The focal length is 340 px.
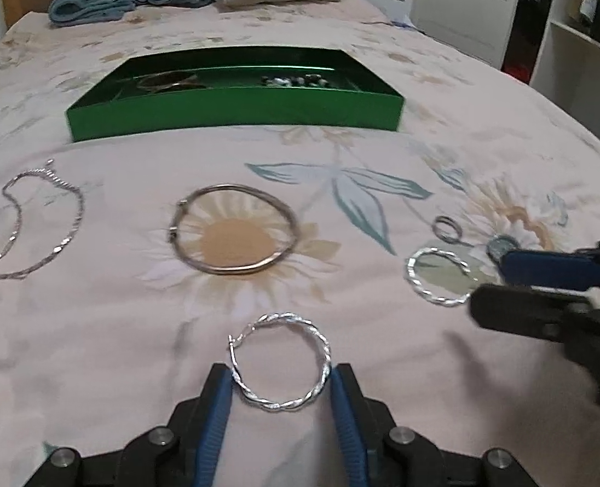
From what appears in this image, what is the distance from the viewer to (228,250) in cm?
16.4

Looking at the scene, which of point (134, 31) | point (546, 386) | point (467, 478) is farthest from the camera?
point (134, 31)

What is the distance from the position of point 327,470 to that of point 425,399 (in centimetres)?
4.9

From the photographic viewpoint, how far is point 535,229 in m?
0.208

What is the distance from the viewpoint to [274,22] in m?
0.836

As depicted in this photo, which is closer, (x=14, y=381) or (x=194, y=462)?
(x=194, y=462)

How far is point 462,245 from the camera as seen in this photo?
7.35 inches

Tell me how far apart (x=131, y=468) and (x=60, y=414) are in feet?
0.236

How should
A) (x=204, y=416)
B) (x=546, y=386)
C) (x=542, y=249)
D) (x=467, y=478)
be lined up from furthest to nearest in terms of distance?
(x=542, y=249), (x=546, y=386), (x=204, y=416), (x=467, y=478)

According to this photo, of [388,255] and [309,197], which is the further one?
[309,197]

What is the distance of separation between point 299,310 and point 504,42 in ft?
6.050

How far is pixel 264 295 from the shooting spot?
147 millimetres

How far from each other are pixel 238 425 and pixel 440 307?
0.352 feet

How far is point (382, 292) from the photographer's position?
15.5 centimetres

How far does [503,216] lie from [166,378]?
236 mm

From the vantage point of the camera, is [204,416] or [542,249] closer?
[204,416]

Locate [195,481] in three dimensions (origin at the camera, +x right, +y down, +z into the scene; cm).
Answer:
(-2.3, 5.4, 6.0)

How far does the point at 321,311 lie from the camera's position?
0.472ft

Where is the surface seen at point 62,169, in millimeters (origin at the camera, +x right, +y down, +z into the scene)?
(-185, -64, 214)

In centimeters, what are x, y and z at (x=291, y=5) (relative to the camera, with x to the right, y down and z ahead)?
(-1.9, -96.8, 110.8)

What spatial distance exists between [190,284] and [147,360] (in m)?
0.041

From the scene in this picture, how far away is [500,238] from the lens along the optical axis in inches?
7.75

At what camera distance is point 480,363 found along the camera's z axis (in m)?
0.130
